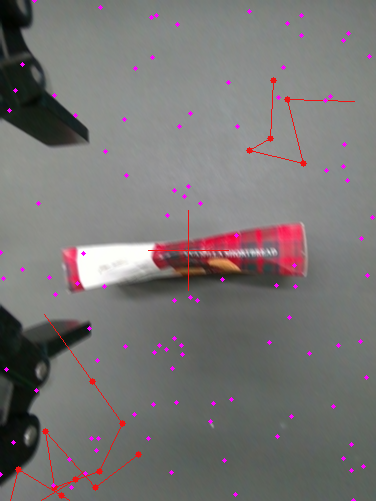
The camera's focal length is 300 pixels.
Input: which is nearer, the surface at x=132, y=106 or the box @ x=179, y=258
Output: The box @ x=179, y=258
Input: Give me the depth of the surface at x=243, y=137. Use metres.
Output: 0.341 meters
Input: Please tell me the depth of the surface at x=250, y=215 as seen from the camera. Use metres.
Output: 0.344 meters
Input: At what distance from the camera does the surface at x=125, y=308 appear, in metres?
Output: 0.385 meters
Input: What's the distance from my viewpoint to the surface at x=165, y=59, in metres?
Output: 0.354 meters
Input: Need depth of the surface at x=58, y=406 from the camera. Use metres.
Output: 0.416 meters
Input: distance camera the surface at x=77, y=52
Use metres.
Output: 0.377 meters
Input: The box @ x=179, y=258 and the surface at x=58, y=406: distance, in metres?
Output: 0.311 meters
